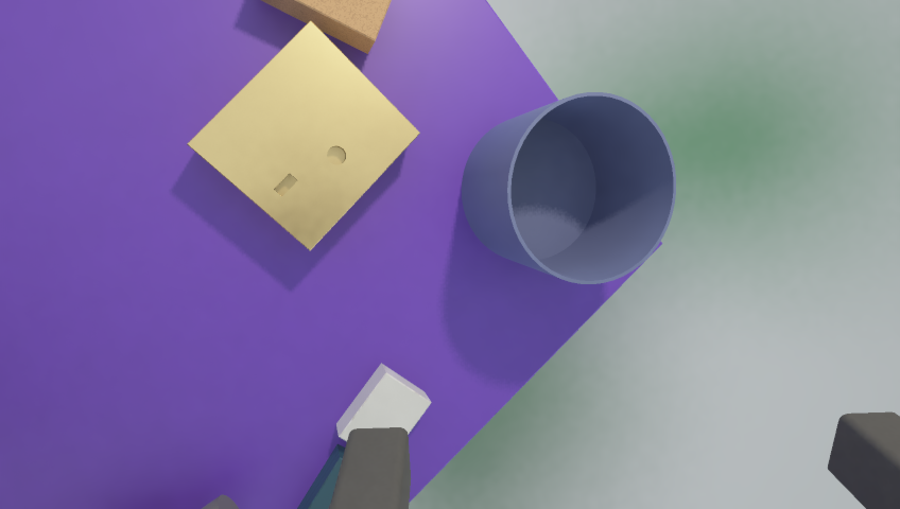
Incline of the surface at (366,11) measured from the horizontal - 0°
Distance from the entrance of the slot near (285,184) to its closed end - 1 cm
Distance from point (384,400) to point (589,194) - 22 cm
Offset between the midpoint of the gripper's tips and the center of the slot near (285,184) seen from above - 7 cm
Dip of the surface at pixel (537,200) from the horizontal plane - 0°
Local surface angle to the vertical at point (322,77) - 90°
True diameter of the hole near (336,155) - 1 cm
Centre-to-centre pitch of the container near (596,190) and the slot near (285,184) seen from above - 18 cm
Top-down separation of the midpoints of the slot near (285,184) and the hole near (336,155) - 4 cm
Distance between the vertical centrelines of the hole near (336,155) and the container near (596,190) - 15 cm
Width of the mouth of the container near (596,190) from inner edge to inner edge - 11 cm
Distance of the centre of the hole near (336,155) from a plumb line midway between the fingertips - 7 cm
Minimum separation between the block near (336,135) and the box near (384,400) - 10 cm
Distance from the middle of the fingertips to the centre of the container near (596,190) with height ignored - 13 cm
